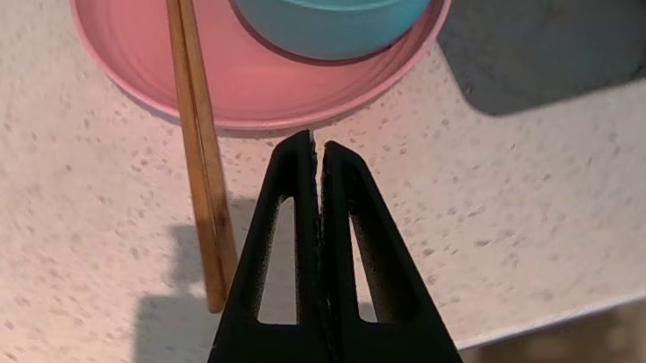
- Depth of the pink plate at <150, 30> from the viewer? Round it.
- It's 29 centimeters away.
- Pixel <420, 228> is how far from the camera? Round it.
- Approximately 26 centimeters.
- Checking: how far is pixel <562, 123> from my camera right now? Round it.
- Approximately 28 centimeters.
- From the camera's point of view, is pixel <337, 106> more than 21 centimeters away?
- yep
- Is pixel <274, 70> at less than 60 centimeters from the camera?
- yep
- How far is the pink plate at <150, 30> located from pixel <274, 70>? Round it.
- 7 centimeters
- Distance of pixel <600, 120> from camera < 50 centimeters?
- yep
- Tell me the distance from the viewpoint to pixel <101, 226>. Round it.
- Pixel <101, 226> sits about 26 centimeters away.
